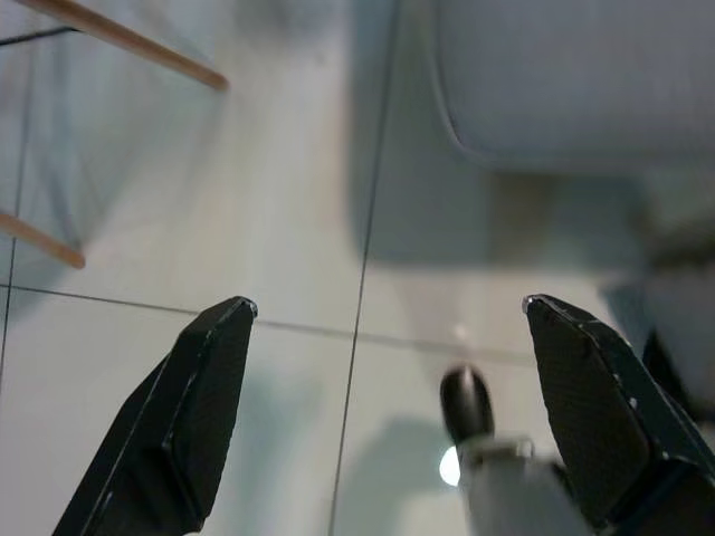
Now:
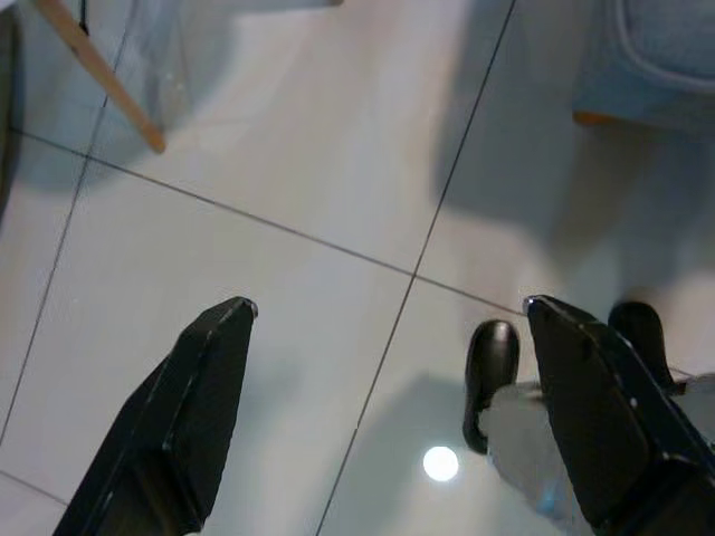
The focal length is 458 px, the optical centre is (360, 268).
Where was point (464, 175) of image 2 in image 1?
[380, 229]
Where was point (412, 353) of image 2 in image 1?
[370, 411]
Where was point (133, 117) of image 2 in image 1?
[43, 242]
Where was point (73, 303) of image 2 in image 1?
[17, 439]
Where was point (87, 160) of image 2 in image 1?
[9, 289]
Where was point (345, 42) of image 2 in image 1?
[240, 127]
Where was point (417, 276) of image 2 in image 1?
[359, 334]
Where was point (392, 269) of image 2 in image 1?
[332, 334]
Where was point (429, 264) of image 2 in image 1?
[368, 319]
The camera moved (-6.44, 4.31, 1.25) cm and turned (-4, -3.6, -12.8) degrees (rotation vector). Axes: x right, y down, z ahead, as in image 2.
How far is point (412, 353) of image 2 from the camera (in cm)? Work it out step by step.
Match in image 1: (370, 411)
Lens distortion: small
With the camera's turn undone = (370, 411) rotated by (4, 3.6, 12.8) degrees = (370, 379)
Shift in x = 370 − 412 = -42 px
Pixels from centre = 370 − 360 = 10 px
Depth = (focal length × move right − pixels from centre × move ahead) ÷ shift = (458 × (-6.44) − 10 × 1.25) ÷ (-42) = (-2949.52 − 12.5) ÷ (-42) = -2962.02 ÷ (-42) = 70.5 cm
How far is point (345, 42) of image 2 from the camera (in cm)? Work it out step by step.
Match in image 1: (240, 127)
Lens distortion: small
With the camera's turn undone = (240, 127) rotated by (4, 3.6, 12.8) degrees = (305, 73)
Shift in x = 305 − 345 = -40 px
Pixels from centre = 305 − 360 = -55 px
Depth = (focal length × move right − pixels from centre × move ahead) ÷ shift = (458 × (-6.44) − (-55) × 1.25) ÷ (-40) = (-2949.52 − (-68.75)) ÷ (-40) = -2880.77 ÷ (-40) = 72.0 cm
